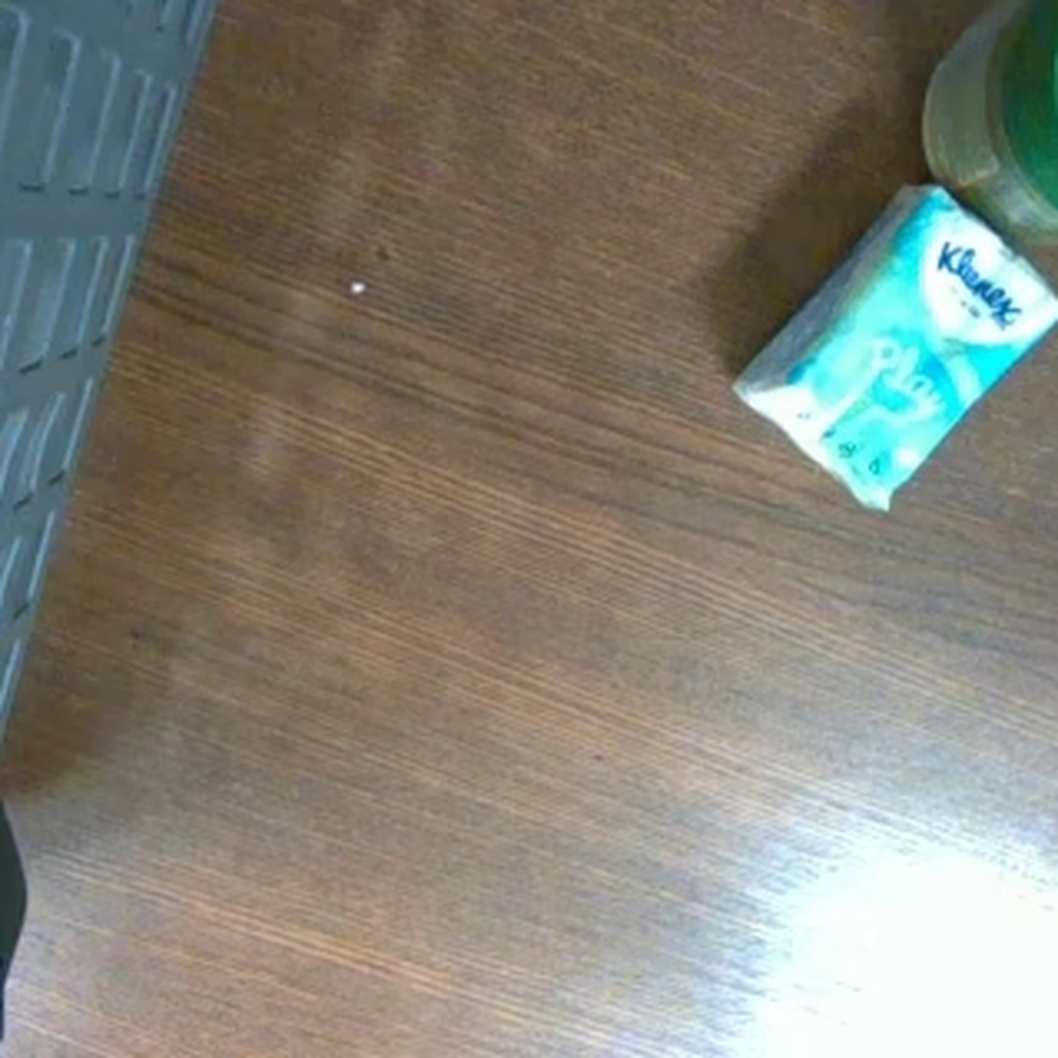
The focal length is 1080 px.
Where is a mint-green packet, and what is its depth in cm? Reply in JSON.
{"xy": [926, 316], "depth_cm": 27.6}
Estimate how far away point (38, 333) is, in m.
0.216
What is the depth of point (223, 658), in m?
0.330
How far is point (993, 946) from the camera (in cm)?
34.4
